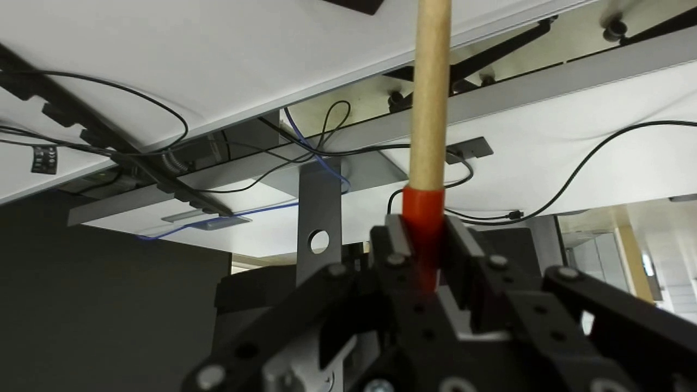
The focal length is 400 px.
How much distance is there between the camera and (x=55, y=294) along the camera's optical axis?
3.222 feet

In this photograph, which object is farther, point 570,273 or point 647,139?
point 647,139

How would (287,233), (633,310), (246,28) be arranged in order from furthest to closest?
(287,233) > (246,28) > (633,310)

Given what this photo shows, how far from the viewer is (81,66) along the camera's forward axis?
0.42m

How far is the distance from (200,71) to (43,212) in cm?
81.8

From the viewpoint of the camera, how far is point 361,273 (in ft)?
0.43

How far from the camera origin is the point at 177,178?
718 millimetres

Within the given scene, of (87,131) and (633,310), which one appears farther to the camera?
(87,131)

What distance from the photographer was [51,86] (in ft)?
1.48

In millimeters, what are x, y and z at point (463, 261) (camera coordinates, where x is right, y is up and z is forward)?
(40, -23, 139)

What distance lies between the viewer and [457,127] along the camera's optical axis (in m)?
0.55

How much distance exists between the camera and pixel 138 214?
2.923ft

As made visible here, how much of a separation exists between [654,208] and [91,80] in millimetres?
3787

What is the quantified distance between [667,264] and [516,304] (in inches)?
155.27

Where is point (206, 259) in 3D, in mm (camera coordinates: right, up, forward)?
(-487, -217, 1368)

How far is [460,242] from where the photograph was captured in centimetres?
14.5

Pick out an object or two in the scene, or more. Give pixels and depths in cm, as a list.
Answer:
- marker [428,109]: 15.5 cm

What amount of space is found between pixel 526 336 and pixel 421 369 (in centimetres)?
2.8
